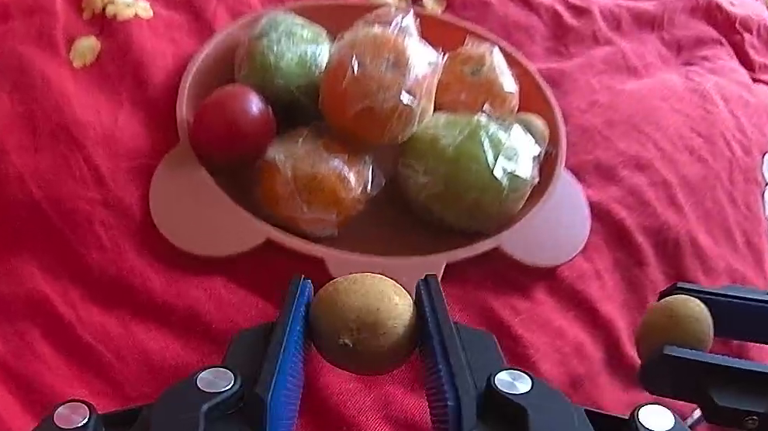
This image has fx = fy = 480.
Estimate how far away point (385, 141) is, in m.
0.159
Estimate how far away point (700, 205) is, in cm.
18.6
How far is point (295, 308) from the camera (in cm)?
10.6
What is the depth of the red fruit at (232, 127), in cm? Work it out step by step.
True span ~ 3.1 cm
Edge pixels: (205, 165), (258, 93)
Apparent span = sqrt((258 - 205)**2 + (165 - 93)**2) = 89 px
Depth = focal length * true span / apparent span = 480 * 3.1 / 89 = 16.7 cm
